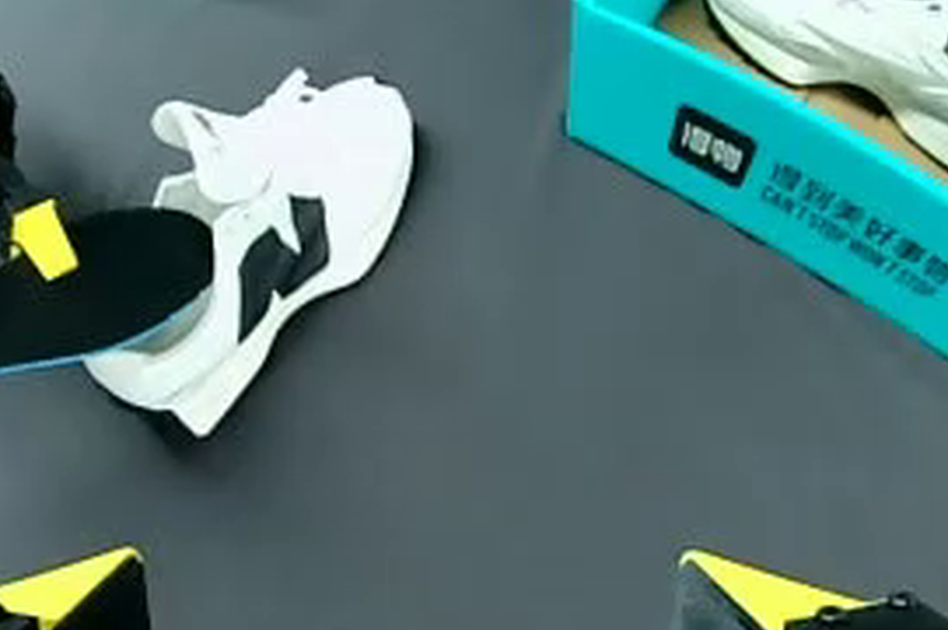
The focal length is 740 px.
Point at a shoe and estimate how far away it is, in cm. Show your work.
Position in the image: (295, 180)
Opposite edges: (201, 435), (302, 75)
Span in pixels = √((302 − 201)² + (435 − 75)²) = 374 px
Real span ≈ 25.7 cm
Distance from the camera = focal length × real span / span in pixels = 740 × 25.7 / 374 = 50.9 cm
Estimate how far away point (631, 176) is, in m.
0.52
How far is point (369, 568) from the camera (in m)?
0.44
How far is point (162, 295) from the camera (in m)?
0.39
